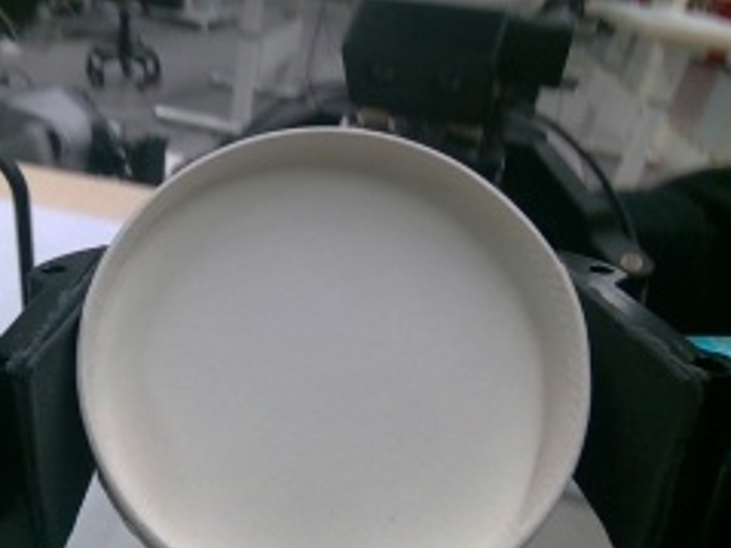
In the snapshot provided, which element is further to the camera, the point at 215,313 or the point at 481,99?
the point at 481,99

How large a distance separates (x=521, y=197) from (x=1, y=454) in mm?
159

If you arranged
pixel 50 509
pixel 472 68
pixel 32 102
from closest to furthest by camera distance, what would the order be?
pixel 50 509 < pixel 472 68 < pixel 32 102

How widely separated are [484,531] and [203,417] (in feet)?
0.118

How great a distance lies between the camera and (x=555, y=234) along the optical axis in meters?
0.190

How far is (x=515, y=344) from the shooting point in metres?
0.089

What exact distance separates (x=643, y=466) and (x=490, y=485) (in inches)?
0.72

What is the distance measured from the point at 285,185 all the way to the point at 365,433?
3.6 centimetres

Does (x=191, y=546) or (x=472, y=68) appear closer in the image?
(x=191, y=546)

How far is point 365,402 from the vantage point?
8.4 centimetres

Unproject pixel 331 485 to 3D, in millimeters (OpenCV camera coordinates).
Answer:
(-4, 25, 80)

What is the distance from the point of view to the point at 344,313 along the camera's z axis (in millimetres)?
88

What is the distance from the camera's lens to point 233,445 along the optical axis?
79mm

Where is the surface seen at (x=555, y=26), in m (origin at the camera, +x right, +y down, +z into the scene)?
(0.047, -0.063, 0.178)

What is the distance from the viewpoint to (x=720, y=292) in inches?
12.51

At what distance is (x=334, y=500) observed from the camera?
0.079 meters

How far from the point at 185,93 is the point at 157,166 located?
133.0cm

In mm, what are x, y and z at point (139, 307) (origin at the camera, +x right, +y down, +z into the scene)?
(-30, 4, 83)

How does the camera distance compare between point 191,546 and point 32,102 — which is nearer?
point 191,546

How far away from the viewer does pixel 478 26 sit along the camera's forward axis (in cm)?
17.3

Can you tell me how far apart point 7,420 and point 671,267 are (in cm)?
30.0

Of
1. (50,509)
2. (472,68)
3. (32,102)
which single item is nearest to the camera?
(50,509)

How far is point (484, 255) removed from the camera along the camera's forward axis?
9.4cm
